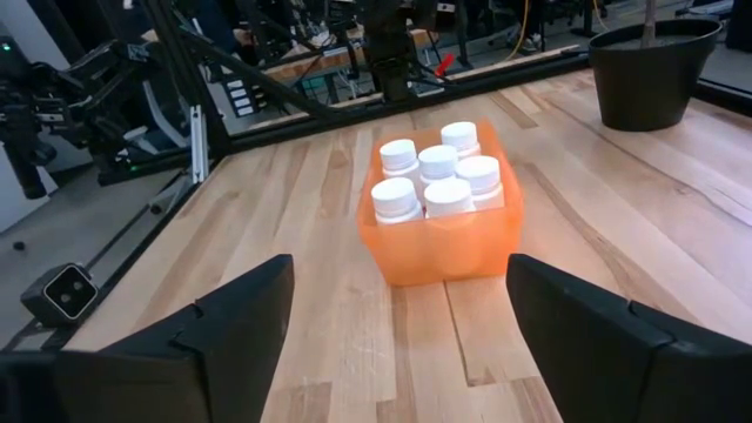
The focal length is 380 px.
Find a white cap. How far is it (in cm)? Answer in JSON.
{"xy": [397, 150], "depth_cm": 34.2}
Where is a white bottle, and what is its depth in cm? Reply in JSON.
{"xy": [461, 131], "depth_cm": 38.4}
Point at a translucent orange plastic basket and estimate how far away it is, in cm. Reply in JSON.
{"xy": [452, 247], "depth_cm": 28.7}
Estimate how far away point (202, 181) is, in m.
0.665
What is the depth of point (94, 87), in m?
0.750
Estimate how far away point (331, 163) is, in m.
0.585
